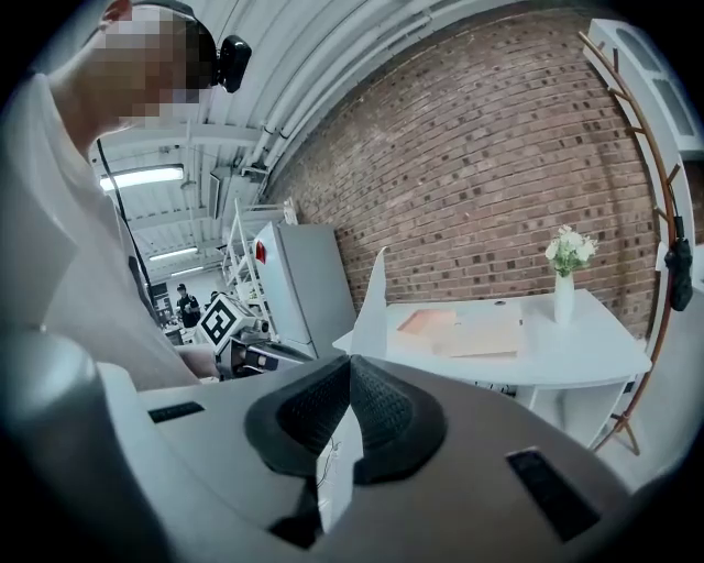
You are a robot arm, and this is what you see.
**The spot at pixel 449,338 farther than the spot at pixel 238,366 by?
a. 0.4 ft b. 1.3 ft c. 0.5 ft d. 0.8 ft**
b

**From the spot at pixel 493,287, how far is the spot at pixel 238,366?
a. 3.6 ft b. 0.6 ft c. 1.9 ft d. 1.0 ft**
a

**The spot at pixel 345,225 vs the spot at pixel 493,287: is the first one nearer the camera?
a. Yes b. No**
b

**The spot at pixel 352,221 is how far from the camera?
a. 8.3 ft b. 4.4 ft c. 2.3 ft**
b

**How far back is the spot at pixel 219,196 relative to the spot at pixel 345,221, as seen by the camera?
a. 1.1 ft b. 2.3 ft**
b

